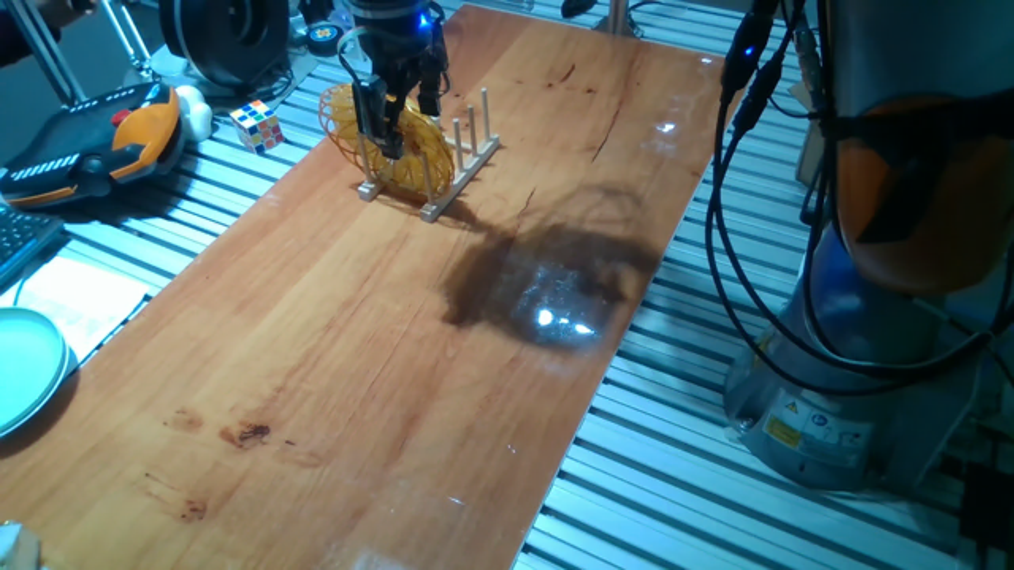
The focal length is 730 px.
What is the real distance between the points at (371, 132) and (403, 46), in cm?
9.4
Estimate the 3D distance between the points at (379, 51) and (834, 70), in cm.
42.0
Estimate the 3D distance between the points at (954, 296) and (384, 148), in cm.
54.8
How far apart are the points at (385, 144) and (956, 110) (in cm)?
52.8
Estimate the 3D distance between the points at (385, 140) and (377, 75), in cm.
7.0
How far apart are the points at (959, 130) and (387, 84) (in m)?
0.506
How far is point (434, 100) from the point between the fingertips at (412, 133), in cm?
4.7
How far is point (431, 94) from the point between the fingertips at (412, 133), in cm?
5.1
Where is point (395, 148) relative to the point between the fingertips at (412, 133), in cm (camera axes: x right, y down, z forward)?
-1.3, 2.5, -4.4
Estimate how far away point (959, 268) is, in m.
0.475
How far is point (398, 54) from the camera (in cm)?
71.7
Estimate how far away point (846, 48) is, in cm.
47.8
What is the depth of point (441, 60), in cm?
81.7
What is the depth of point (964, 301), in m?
0.489
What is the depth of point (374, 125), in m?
0.743
